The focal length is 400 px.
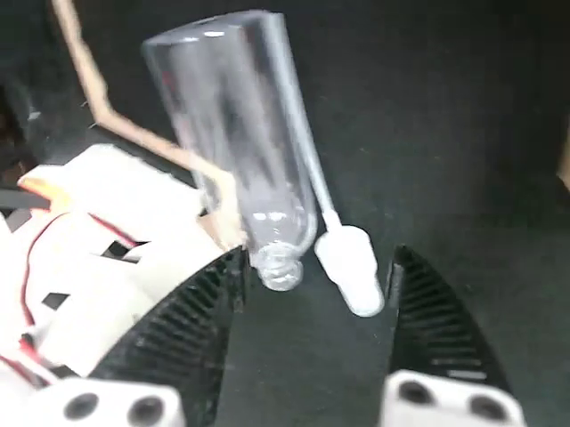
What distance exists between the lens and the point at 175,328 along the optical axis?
0.321 feet

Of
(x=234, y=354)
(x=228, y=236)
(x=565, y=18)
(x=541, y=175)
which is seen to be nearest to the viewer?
(x=565, y=18)

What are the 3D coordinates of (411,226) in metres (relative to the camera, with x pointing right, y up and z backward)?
(0.059, -0.008, -0.181)

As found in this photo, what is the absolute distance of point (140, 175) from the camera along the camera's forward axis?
19.0 cm

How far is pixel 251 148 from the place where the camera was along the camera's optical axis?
173mm

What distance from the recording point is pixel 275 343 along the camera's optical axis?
23.8cm

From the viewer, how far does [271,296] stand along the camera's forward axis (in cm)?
21.9

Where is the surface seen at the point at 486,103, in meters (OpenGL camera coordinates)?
(0.076, 0.039, -0.150)

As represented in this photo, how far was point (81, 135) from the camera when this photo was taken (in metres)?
0.189

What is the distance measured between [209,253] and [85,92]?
0.304 feet

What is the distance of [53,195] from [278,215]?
0.348 feet

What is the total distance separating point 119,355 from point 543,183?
16.3 cm

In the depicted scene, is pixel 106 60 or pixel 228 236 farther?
pixel 228 236

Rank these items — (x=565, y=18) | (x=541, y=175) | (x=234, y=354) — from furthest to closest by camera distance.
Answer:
(x=234, y=354) → (x=541, y=175) → (x=565, y=18)

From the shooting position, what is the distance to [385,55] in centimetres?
14.7

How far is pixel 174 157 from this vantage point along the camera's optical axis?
0.610 feet

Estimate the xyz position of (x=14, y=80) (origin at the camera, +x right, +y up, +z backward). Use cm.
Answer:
(-11.6, 5.6, -17.6)

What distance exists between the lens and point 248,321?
0.232m

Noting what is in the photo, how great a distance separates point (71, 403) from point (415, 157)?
0.142 m

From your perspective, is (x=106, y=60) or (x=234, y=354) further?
(x=234, y=354)

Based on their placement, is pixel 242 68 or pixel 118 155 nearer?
pixel 242 68

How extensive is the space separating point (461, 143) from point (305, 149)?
0.062m

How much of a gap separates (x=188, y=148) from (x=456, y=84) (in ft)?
0.366
